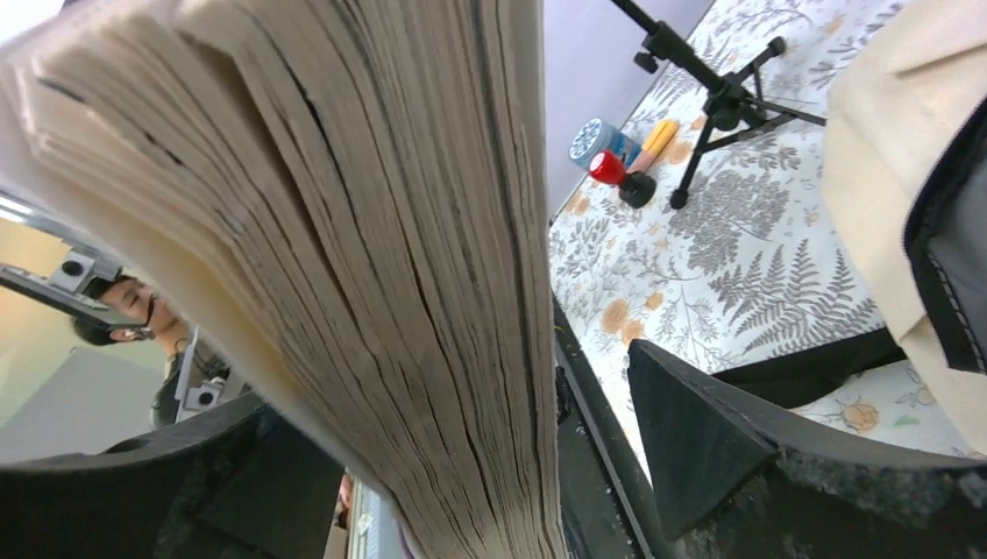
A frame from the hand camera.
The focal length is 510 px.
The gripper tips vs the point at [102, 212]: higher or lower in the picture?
lower
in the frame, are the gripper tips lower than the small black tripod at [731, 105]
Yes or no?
yes
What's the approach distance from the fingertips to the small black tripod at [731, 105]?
~12.6 in
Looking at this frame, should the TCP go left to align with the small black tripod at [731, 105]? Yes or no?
no
